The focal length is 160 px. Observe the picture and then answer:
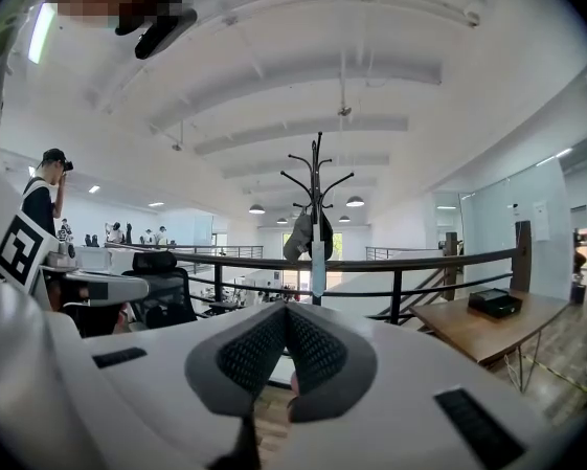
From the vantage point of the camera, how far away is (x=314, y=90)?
81.33 inches

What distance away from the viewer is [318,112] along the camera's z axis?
2.614 m

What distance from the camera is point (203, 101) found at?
198.1 centimetres

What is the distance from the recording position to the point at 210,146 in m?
3.336

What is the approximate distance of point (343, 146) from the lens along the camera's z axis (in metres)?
3.520

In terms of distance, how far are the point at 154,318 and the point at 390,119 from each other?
4.577 metres

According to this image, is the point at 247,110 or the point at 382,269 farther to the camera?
the point at 247,110

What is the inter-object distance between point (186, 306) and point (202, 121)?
3.379 metres

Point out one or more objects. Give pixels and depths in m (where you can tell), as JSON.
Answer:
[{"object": "umbrella", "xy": [317, 269], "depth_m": 0.735}, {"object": "wooden table", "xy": [493, 332]}]

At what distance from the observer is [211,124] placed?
263.4 cm

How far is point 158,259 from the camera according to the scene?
37.97 inches

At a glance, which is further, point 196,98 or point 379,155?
point 379,155

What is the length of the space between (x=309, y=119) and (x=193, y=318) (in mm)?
3774

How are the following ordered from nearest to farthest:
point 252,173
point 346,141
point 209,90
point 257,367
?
point 257,367 < point 209,90 < point 346,141 < point 252,173

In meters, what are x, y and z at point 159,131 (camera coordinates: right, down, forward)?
(-2.848, -2.207, 2.334)

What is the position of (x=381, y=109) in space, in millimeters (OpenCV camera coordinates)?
(1725, -2391, 2332)

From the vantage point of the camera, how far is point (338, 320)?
0.260 ft

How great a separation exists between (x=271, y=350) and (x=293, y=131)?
152.64 inches
